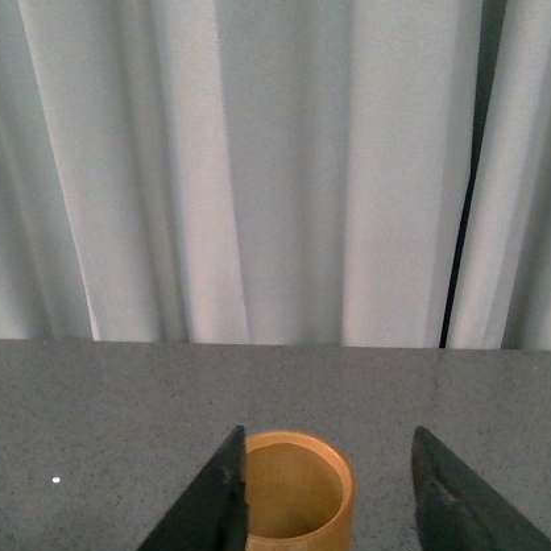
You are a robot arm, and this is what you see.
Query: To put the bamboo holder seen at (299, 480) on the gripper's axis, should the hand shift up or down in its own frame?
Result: down
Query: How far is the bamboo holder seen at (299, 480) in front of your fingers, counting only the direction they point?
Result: about 15.7 centimeters
